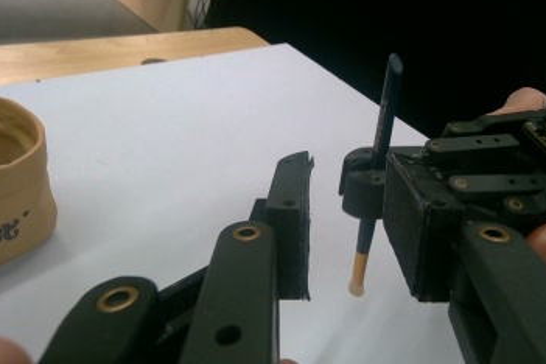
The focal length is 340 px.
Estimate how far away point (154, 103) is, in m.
0.358
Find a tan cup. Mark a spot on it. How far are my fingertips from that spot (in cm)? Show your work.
Where the fingertips would meet: at (343, 183), depth ≈ 11.2 cm
Tan cup: at (19, 203), depth ≈ 17.9 cm
Ahead = object depth - fingertip depth = 17.9 - 11.2 = 6.7 cm
Right of the fingertips ≈ -16.7 cm
Down from the fingertips ≈ 1.2 cm
Straight-line distance = √(ahead² + right² + down²) = √(6.7² + (-16.7)² + 1.2²) = 18.0 cm
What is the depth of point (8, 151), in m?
0.203
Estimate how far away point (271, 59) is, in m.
0.543
